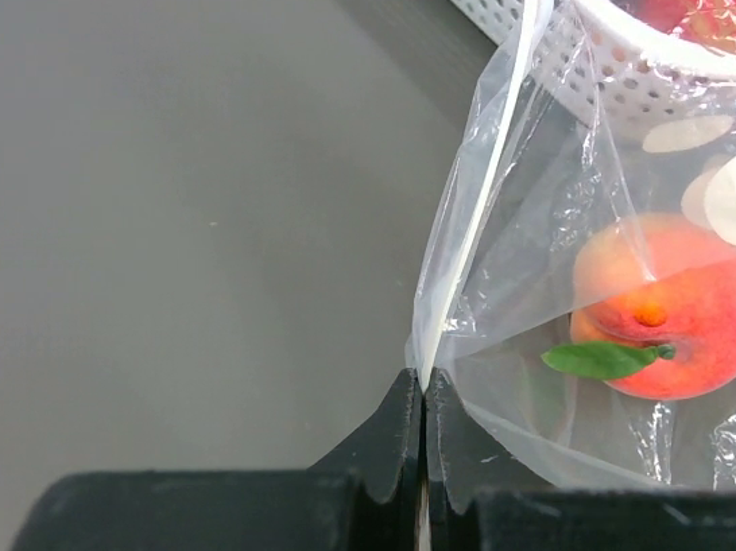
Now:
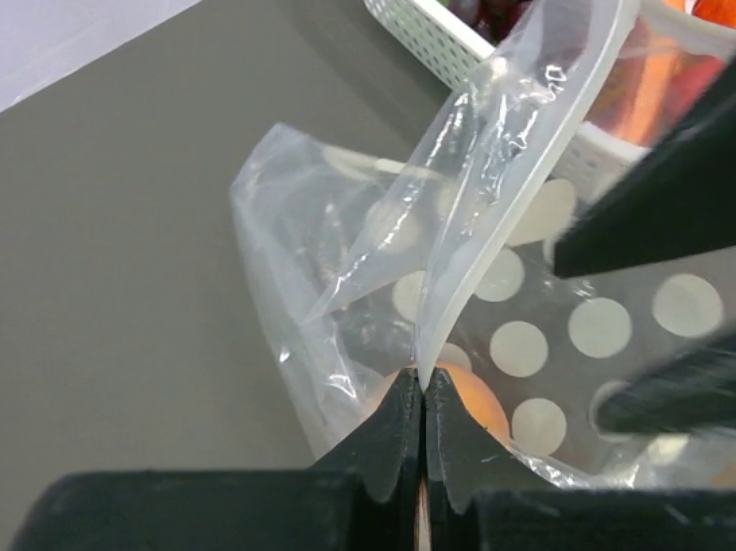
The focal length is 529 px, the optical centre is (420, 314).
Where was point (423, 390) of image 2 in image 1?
on the gripper
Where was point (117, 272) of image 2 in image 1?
[1, 179]
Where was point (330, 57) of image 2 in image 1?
out of view
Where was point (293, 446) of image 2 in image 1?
[215, 405]
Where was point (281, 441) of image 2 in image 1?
[200, 398]
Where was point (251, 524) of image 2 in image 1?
on the gripper
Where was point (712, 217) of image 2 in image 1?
moved
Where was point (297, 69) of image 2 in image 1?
out of view
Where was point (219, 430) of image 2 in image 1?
[121, 382]
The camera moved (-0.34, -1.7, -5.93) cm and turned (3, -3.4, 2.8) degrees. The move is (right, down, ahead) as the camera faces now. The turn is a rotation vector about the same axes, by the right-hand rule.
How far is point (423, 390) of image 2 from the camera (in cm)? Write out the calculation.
Match in image 1: it moves with the camera, so can't triangulate
Depth ≈ 13.1 cm
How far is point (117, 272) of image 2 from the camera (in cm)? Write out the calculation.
Match in image 1: (1, 179)
Lens distortion: small
With the camera's turn undone = (1, 179) rotated by (-3, 3.4, -2.8) degrees = (49, 232)
Shift in x = 49 − 117 = -68 px
Pixels from centre = 49 − 420 = -371 px
Depth = (focal length × move right − pixels from centre × move ahead) / shift = (529 × (-0.34) − (-371) × (-5.93)) / (-68) = (-179.86 − 2200.03) / (-68) = -2379.89 / (-68) = 35.0 cm
